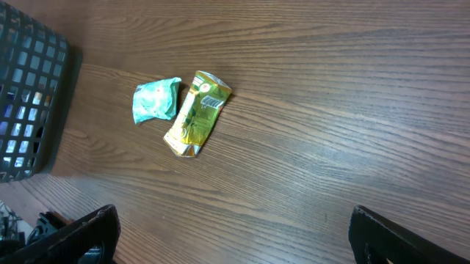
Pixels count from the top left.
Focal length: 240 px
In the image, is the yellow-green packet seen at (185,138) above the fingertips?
yes
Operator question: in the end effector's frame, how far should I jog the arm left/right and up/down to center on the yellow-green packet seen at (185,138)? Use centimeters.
left 7.5 / down 9.1
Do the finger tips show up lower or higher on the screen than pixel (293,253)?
higher
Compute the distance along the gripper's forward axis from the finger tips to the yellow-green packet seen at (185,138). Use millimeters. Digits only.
256
